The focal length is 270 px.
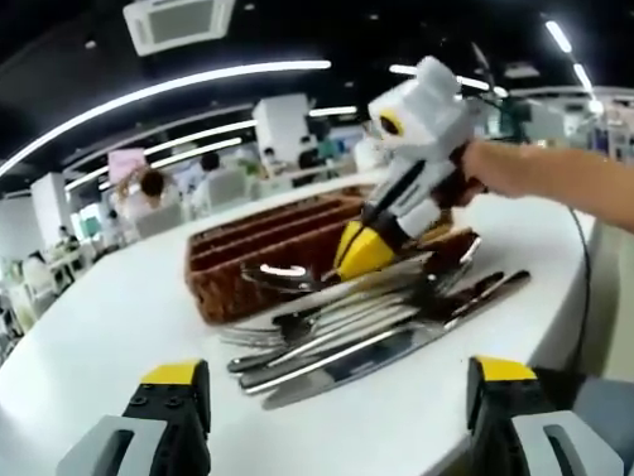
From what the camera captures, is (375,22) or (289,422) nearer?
(289,422)

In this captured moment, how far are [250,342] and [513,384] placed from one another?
0.571ft

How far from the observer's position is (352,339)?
0.553 feet

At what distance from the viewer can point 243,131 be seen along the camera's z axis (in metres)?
4.289

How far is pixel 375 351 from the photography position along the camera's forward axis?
0.491 feet

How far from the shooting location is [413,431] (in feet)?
0.291

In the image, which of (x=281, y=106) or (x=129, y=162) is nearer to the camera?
(x=129, y=162)

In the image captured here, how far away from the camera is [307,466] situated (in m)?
0.083

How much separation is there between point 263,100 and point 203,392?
4.461m

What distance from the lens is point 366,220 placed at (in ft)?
0.744

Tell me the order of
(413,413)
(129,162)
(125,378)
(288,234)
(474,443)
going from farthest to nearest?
(129,162), (288,234), (125,378), (413,413), (474,443)

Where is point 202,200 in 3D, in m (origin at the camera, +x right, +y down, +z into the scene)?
(-1.116, -0.376, 2.436)

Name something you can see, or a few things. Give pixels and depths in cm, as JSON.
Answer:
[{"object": "bench", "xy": [110, 323], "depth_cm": 25.9}]

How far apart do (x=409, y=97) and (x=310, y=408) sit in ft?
0.740

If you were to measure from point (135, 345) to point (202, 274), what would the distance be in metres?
0.109

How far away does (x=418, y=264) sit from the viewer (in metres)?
0.246

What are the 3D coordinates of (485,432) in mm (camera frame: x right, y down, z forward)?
(54, 63, 56)

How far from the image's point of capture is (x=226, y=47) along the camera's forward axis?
2.458 meters
